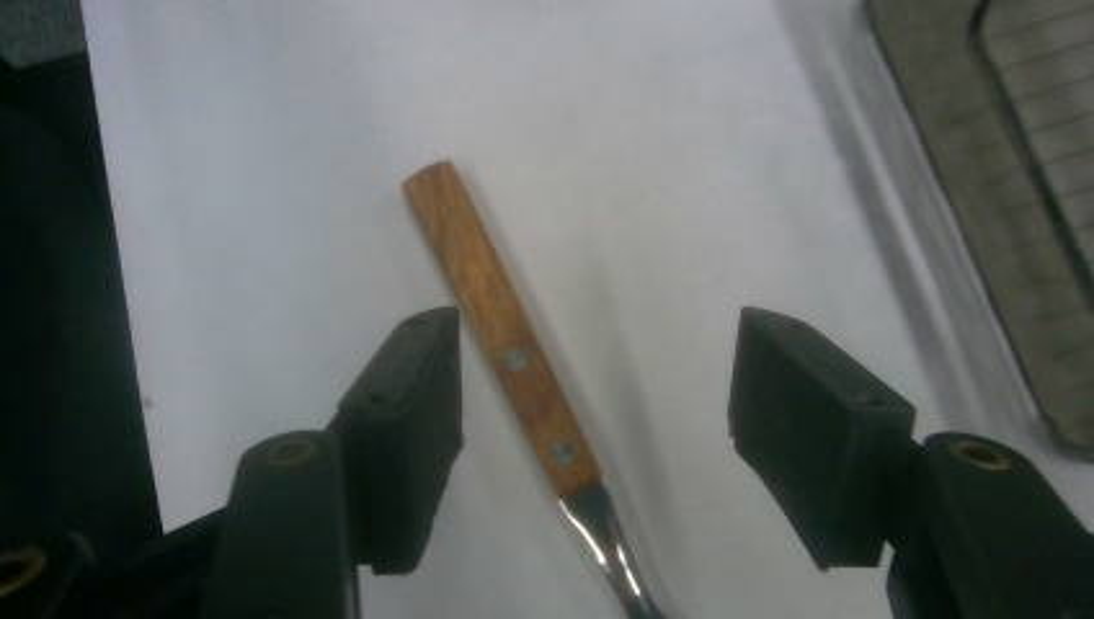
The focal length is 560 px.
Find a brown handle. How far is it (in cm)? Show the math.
Location: (434, 189)
Edge pixels: (424, 168), (584, 489)
Apparent span = sqrt((584 - 424)**2 + (489 - 168)**2) = 359 px
True span ~ 9.8 cm
Depth = focal length * true span / apparent span = 560 * 9.8 / 359 = 15.3 cm
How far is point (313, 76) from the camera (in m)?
0.17
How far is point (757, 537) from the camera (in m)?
0.15
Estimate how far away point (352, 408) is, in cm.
7.1
